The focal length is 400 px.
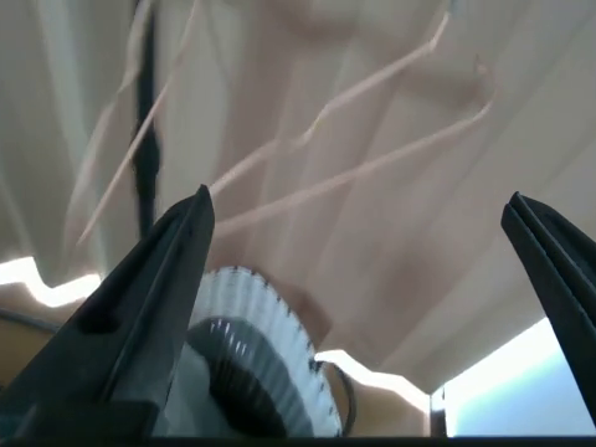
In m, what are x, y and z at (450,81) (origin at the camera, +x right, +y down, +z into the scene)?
(0.208, -0.193, 0.539)

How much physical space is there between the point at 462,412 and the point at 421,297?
0.45m

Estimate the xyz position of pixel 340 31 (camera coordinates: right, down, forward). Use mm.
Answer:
(56, -243, 515)

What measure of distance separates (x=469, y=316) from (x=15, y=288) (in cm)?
119.2

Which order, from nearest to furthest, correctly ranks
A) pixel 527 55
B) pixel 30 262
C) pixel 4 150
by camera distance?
pixel 527 55 < pixel 4 150 < pixel 30 262

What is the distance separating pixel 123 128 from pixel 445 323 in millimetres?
824

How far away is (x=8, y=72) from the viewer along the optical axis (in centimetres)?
68.7

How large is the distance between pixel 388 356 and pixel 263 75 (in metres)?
0.88

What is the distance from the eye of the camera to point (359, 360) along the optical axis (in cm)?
120.3

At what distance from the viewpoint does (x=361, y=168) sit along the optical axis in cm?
67.3

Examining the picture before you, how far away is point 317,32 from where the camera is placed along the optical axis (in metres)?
0.52

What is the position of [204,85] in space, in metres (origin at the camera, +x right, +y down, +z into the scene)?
(-0.138, -0.208, 0.627)

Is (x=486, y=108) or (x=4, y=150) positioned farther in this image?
(x=4, y=150)

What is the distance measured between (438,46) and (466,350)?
82.6 cm

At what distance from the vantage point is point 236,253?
937mm

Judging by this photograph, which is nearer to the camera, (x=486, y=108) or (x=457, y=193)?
(x=486, y=108)

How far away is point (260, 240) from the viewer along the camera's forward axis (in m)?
0.88

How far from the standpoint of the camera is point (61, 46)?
2.004 ft

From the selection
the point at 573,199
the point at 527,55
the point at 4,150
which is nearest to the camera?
the point at 527,55

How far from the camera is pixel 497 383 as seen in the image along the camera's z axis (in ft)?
3.33

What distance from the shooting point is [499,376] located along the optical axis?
1.01 metres

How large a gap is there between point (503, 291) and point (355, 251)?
0.33 m

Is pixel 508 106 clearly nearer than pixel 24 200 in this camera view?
Yes
